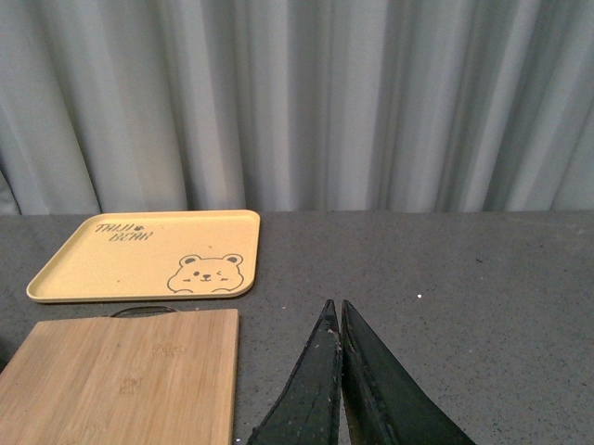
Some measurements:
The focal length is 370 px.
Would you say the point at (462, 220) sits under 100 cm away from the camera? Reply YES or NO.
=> YES
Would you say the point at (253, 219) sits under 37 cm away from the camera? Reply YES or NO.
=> NO
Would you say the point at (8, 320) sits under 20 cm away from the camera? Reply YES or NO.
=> NO
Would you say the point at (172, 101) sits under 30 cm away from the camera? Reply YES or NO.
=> NO
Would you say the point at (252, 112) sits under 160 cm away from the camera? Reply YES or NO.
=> YES
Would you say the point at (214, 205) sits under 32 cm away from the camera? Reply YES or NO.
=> NO
